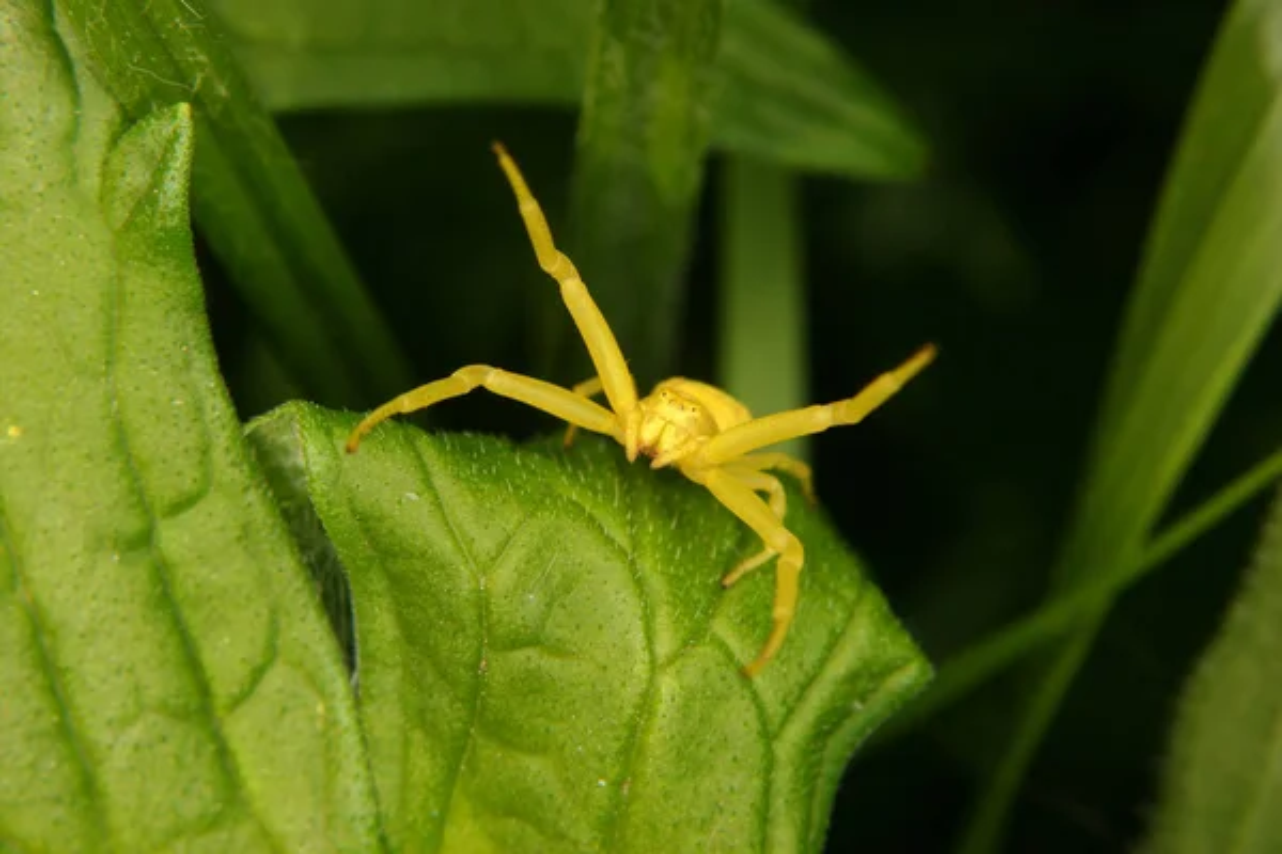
the yellow crab spider at x=667, y=421 depth (from camera) (centimetres) = 6.9
